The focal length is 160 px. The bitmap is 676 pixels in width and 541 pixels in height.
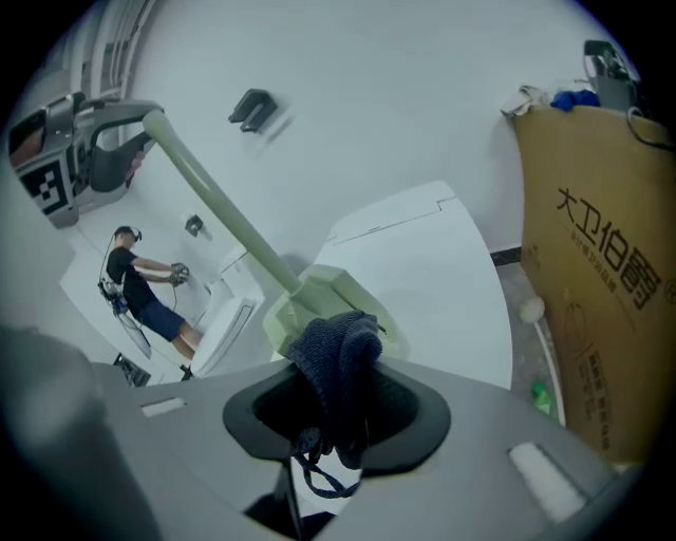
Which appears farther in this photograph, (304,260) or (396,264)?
(304,260)

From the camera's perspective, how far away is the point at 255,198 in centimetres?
78.3

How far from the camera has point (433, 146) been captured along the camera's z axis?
402mm

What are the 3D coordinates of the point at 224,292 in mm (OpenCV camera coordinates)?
(-1195, 178, 1463)

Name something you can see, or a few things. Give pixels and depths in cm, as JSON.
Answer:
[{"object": "dark cloth", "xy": [336, 365], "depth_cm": 8.5}]

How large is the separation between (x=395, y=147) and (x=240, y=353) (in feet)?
3.50

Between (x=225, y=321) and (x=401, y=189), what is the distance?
38.84 inches

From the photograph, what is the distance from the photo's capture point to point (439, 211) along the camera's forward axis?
29.4cm

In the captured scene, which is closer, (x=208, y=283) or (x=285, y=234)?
(x=285, y=234)

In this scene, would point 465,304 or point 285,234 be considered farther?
point 285,234

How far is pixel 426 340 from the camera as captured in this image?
161mm

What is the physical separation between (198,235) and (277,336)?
1823 millimetres

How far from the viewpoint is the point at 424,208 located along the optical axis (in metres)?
0.34

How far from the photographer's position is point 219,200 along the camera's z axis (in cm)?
8.7

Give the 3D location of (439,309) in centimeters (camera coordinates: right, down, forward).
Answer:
(12.5, 4.2, 17.5)

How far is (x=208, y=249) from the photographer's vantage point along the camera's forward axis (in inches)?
54.84

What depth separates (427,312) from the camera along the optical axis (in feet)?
0.60

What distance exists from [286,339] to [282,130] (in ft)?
2.51
